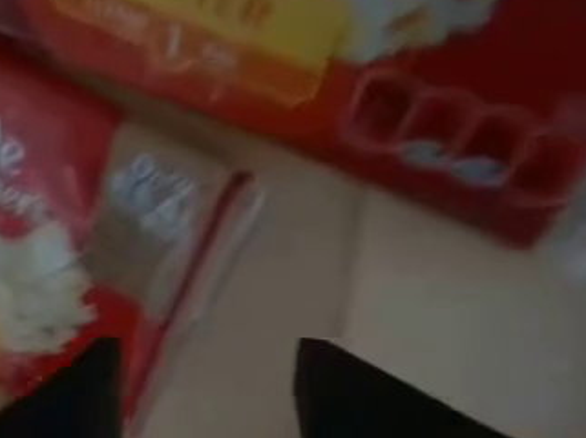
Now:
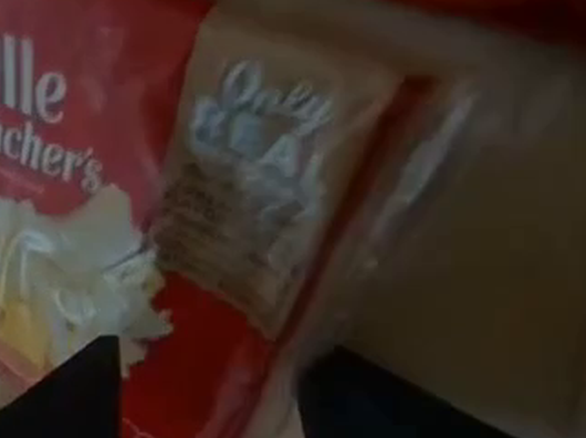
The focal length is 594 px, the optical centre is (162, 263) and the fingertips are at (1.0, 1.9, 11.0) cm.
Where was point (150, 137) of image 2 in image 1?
[82, 192]
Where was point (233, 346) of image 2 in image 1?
[136, 327]
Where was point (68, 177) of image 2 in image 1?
[21, 212]
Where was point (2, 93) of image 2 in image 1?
out of view
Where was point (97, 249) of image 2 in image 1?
[42, 262]
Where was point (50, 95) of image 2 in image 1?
[10, 156]
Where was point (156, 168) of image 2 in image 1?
[86, 212]
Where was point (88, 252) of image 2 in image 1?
[35, 265]
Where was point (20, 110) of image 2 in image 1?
out of view
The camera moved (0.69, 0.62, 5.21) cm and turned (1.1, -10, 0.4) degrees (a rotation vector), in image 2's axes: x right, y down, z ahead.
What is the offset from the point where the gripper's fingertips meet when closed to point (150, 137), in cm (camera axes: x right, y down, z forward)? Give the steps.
Match in image 1: (82, 192)
Lens distortion: small
With the camera's turn undone = (82, 192) rotated by (-1.1, 10, -0.4) degrees = (186, 204)
Disparity in y = 204 - 137 = 67 px
Pixels from centre = 204 - 263 = -59 px
Depth = (focal length * move down - pixels from centre * move ahead) / disparity = (594 * 0.62 - (-59) * 5.21) / 67 = (368.28 - (-307.39)) / 67 = 675.67 / 67 = 10.1 cm
Right of the camera = (x - centre x) * depth / focal length = (150 - 162) * 10.1 / 594 = -0.2 cm
Down from the camera = (y - centre y) * depth / focal length = (137 - 263) * 10.1 / 594 = -2.1 cm
From the fingertips = (right, down, depth) - fingertips = (-0.2, -2.1, 10.1) - (1.0, 1.9, 11.0) = (-1.2, -4.0, -0.9) cm
Is that point where the fingertips would close? no
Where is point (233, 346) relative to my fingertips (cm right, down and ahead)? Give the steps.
Match in image 1: (136, 327)
Lens distortion: small
With the camera's turn undone = (136, 327) rotated by (-1.1, 10, -0.4) degrees = (241, 339)
Disparity in x = 241 - 233 = 8 px, too small to triangulate
Depth by eye ~ 9.8 cm
Right of the camera = (x - centre x) * depth / focal length = (233 - 162) * 9.8 / 594 = 1.2 cm
Down from the camera = (y - centre y) * depth / focal length = (346 - 263) * 9.8 / 594 = 1.4 cm
From the fingertips = (right, down, depth) - fingertips = (1.2, 1.4, 9.8) - (1.0, 1.9, 11.0) = (0.2, -0.5, -1.2) cm
Is that point where the fingertips would close? yes
